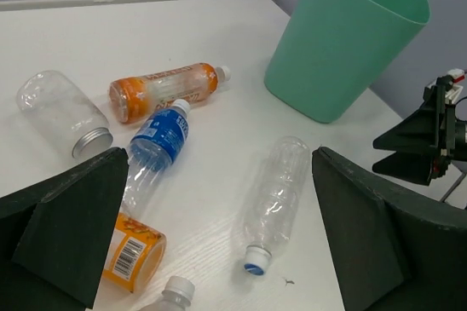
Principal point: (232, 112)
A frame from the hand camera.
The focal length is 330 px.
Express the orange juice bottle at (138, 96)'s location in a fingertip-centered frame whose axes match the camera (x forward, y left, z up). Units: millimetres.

(332, 130, 39)

